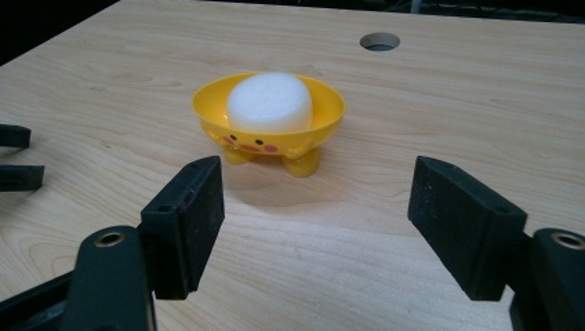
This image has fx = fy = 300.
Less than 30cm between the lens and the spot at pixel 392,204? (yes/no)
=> Yes.
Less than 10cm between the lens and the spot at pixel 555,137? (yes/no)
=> No.
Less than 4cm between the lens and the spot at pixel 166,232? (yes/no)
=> No.
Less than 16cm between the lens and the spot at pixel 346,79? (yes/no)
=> No.
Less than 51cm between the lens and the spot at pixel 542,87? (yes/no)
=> Yes.
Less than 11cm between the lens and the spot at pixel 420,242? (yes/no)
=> No.
